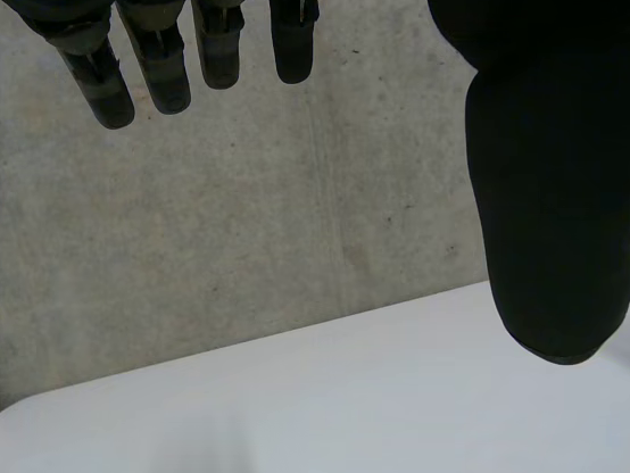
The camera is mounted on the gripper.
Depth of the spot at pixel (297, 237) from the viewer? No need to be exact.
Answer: 73 cm.
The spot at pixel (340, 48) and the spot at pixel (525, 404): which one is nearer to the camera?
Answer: The spot at pixel (525, 404).
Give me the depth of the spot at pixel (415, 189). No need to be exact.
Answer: 76 cm.
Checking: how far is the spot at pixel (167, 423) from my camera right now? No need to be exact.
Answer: 55 cm.
